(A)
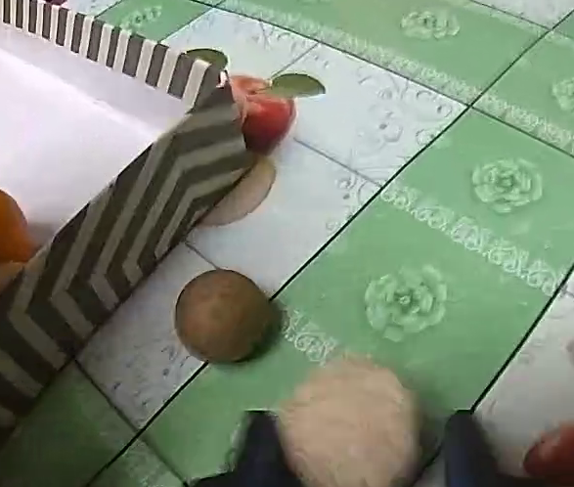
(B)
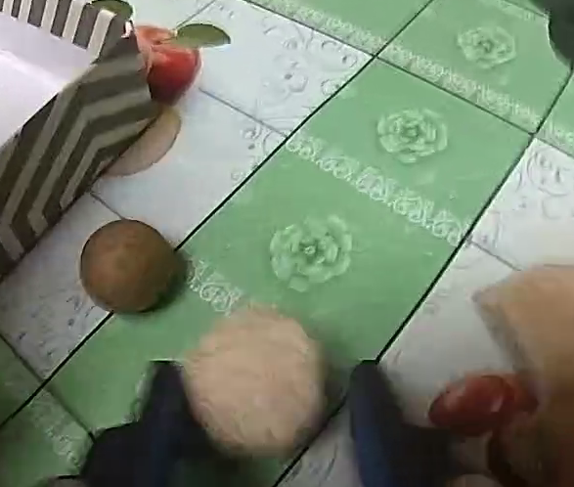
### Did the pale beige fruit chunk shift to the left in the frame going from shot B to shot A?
no

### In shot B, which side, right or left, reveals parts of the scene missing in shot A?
right

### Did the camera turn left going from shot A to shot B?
no

